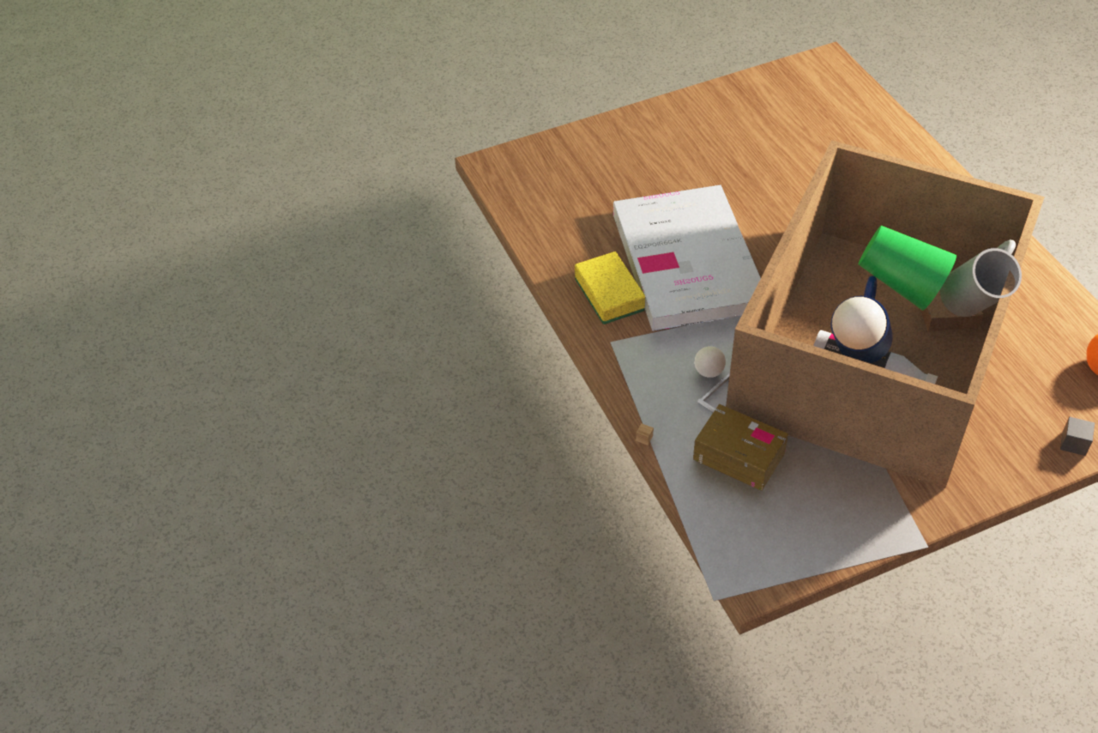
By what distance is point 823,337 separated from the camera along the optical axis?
1.761 meters

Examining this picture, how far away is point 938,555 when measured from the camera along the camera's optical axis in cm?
230.6

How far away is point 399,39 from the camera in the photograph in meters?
3.366

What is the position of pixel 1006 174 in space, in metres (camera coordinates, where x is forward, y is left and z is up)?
(2.961, -1.045, 0.438)

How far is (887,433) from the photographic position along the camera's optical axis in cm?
163.8

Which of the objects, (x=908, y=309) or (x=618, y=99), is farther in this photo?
(x=618, y=99)

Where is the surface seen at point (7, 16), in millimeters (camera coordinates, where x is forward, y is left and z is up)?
(3485, 1456, 940)

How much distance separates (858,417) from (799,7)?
2.056 metres

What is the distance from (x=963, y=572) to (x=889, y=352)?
2.337 feet

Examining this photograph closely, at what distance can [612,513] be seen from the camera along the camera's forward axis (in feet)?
7.822

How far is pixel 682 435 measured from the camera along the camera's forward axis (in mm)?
1731

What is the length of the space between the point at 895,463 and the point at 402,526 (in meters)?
1.021

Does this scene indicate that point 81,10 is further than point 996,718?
Yes

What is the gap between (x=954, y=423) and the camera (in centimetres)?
157.2

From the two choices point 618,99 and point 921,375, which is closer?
point 921,375

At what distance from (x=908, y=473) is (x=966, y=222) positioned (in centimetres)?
40.1

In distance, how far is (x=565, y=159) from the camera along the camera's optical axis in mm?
2108
